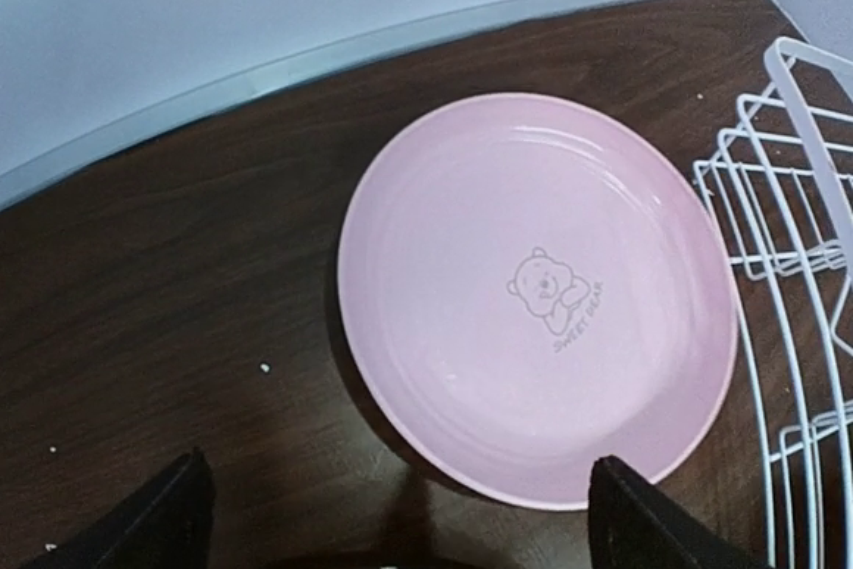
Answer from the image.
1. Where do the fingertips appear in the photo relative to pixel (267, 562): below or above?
above
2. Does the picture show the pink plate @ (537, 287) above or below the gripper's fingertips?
above
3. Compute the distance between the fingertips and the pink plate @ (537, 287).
approximately 6.0 in
